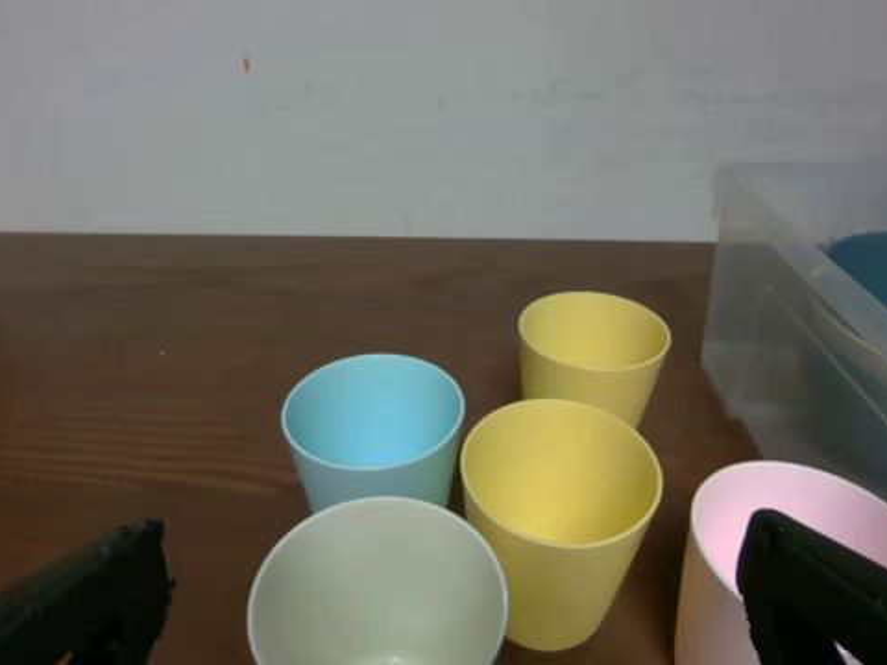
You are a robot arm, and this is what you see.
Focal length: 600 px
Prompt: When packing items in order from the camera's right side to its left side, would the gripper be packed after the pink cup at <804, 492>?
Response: yes

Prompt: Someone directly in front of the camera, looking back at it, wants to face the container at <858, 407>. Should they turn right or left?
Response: left

